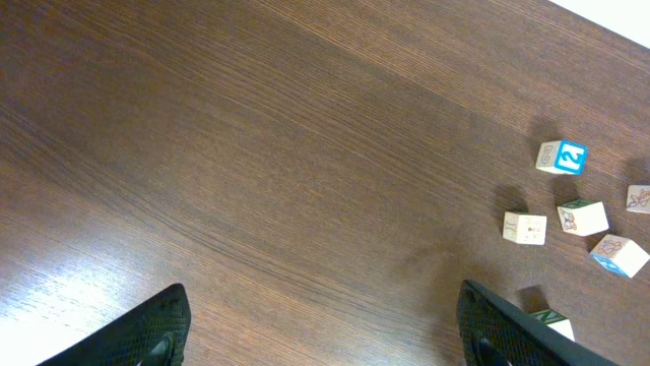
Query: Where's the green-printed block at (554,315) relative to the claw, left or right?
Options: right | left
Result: right
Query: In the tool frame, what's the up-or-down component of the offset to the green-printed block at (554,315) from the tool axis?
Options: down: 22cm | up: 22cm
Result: down: 22cm
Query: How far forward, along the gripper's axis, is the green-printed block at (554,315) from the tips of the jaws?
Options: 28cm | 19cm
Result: 19cm
